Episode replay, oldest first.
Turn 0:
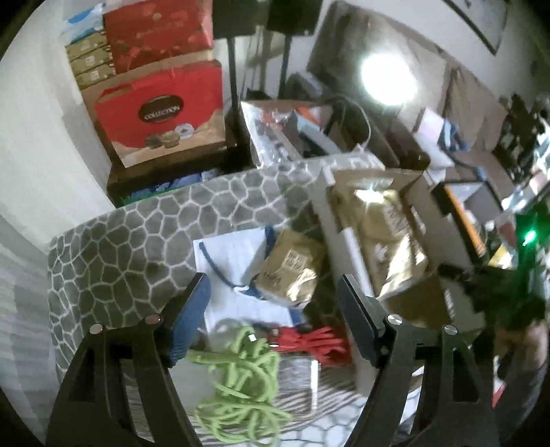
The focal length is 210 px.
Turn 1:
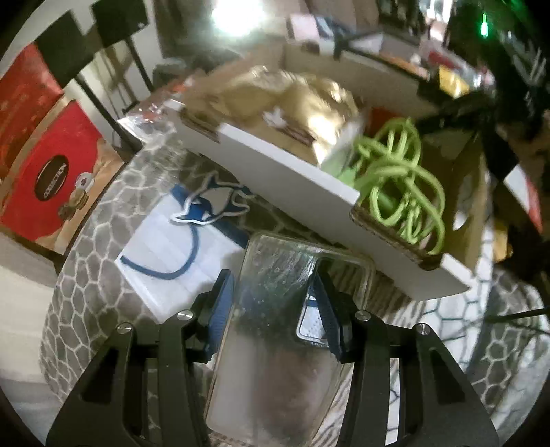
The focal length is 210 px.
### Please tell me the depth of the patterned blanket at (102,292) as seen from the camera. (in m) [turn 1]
0.145 m

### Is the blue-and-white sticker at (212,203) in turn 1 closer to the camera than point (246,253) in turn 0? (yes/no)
yes

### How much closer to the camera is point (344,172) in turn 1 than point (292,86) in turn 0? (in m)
0.738 m

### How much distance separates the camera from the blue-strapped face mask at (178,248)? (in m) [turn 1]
0.160 m

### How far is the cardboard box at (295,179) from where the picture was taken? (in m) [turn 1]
0.114 m

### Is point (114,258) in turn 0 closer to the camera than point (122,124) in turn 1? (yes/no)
yes

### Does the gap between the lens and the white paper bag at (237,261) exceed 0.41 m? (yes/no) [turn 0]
no

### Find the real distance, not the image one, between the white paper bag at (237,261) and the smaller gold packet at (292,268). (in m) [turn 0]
0.065 m

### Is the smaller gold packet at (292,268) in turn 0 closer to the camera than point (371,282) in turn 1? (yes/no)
no

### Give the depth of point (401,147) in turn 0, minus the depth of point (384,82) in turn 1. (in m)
0.273 m

